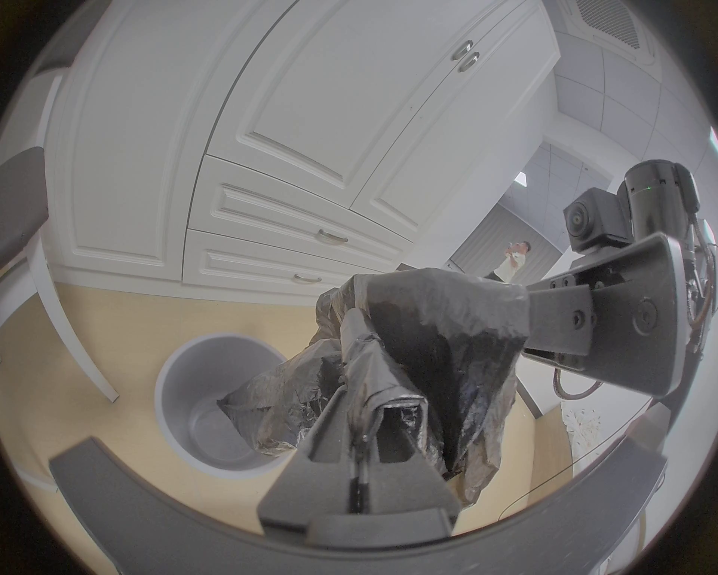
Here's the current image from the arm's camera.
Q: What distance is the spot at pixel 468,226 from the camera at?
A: 2.001m.
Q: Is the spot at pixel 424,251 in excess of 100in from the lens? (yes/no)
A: No.
